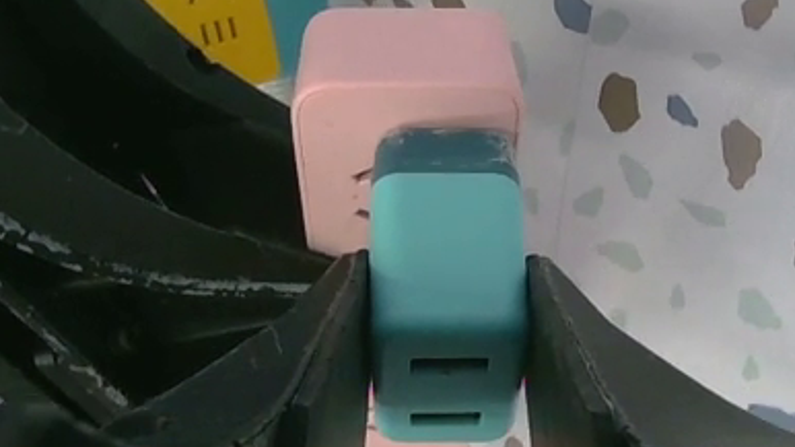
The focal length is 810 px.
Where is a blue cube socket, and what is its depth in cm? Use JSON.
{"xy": [447, 258], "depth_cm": 13.3}
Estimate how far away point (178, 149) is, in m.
0.194
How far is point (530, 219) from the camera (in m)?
0.293
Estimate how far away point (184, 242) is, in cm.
15.9
